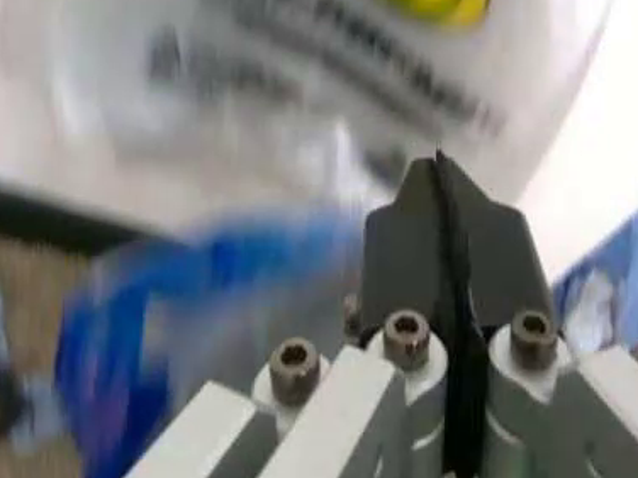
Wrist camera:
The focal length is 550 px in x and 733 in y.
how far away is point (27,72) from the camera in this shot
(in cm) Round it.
33 centimeters

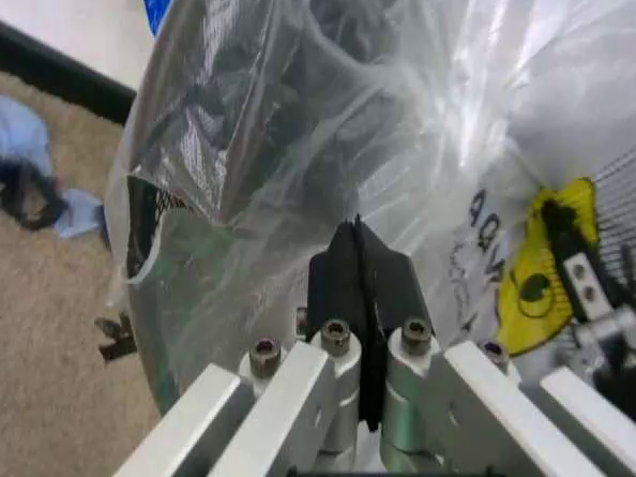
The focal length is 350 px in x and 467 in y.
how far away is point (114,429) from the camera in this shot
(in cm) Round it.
35 centimeters

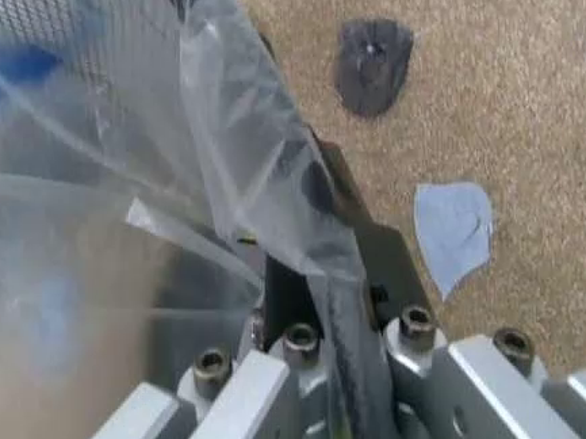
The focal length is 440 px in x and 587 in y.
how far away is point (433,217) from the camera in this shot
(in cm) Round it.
31 centimeters

